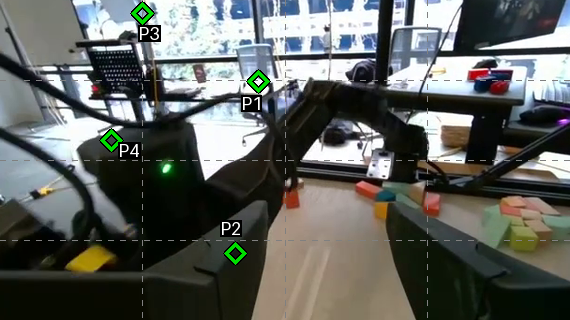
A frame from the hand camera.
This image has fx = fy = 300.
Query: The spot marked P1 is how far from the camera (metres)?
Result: 2.39
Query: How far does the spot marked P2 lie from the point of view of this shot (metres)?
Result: 0.07
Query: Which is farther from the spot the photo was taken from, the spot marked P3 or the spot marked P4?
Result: spot marked P3
